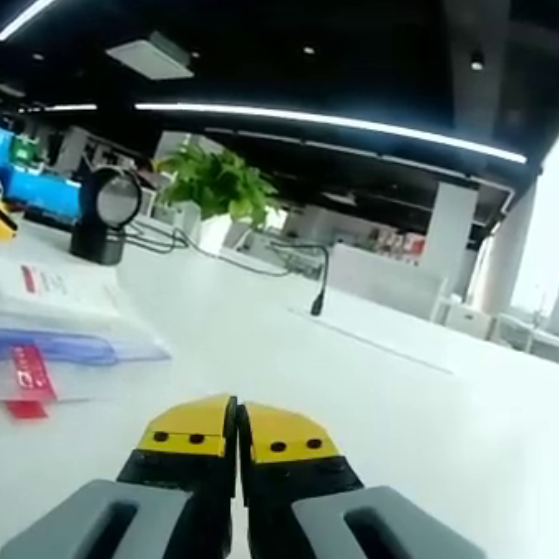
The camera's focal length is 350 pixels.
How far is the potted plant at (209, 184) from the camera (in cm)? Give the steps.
Actual size ~ 28.2 cm
Edges: (180, 148), (239, 220)
Size in pixels = sqrt((239 - 180)**2 + (220 - 148)**2) = 93 px
Distance = focal length * actual size / size in pixels = 350 * 28.2 / 93 = 106.1 cm
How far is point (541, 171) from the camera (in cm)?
308.9
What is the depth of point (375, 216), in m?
4.939
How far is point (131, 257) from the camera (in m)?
0.577
